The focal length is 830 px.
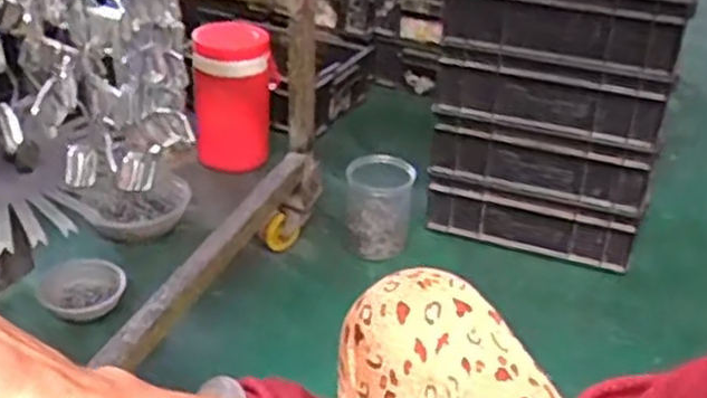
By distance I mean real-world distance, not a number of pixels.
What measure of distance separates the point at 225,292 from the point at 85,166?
69.7cm

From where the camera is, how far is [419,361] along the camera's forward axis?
0.532 metres

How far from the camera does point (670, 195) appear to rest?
1493mm

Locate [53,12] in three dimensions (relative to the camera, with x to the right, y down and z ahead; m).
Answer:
(-0.181, -0.112, 0.506)

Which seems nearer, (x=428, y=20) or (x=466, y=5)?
(x=466, y=5)

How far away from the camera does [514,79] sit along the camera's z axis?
3.953 feet

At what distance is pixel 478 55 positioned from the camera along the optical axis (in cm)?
120.3

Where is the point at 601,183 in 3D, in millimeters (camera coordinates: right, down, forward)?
(371, -23, 1230)

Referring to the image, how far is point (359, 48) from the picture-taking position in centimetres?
184.1

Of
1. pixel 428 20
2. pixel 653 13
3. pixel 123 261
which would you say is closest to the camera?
pixel 653 13

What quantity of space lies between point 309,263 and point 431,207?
21.7 centimetres

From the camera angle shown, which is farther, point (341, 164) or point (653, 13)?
point (341, 164)

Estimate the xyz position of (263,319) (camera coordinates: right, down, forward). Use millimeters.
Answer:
(-131, 174, 1204)

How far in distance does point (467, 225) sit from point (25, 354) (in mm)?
1091

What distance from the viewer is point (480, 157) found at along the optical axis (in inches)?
50.10

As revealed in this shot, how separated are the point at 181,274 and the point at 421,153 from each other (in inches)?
28.25

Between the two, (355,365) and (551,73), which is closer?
(355,365)

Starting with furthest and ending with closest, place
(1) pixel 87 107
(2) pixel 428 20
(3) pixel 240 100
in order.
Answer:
(2) pixel 428 20 > (3) pixel 240 100 > (1) pixel 87 107

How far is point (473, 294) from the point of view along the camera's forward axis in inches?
22.20

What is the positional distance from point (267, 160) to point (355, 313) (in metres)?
0.960

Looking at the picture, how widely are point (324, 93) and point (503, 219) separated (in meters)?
0.467

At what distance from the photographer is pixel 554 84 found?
119.4 cm

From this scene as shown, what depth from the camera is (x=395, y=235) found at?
128.9 centimetres
